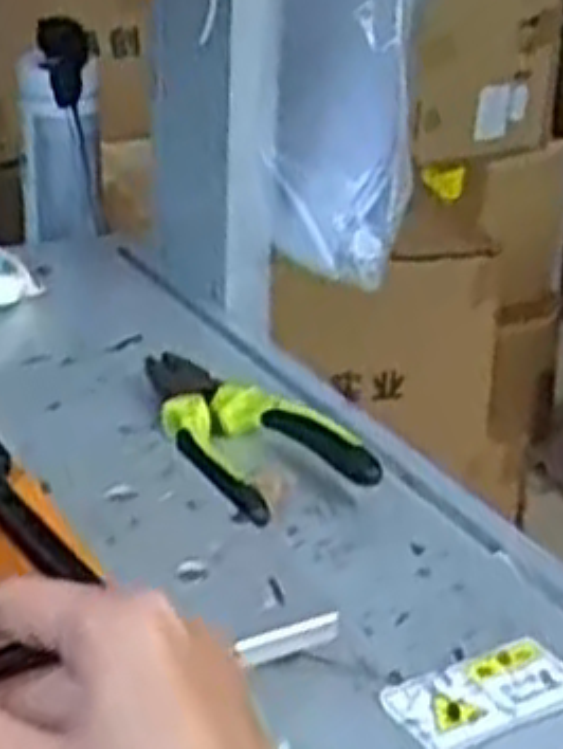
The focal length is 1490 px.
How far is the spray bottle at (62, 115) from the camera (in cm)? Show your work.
Edges: (55, 14), (66, 239)
Real size across the view ≈ 14.0 cm
Size in the image = √((66 − 55)² + (239 − 14)²) = 225 px
Distance = focal length × real size / size in the image = 1490 × 14.0 / 225 = 92.7 cm
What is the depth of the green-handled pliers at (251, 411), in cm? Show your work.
Edges: (143, 369), (382, 466)
Real size across the view ≈ 11.7 cm
Size in the image = √((382 − 143)² + (466 − 369)²) = 258 px
Distance = focal length × real size / size in the image = 1490 × 11.7 / 258 = 67.6 cm
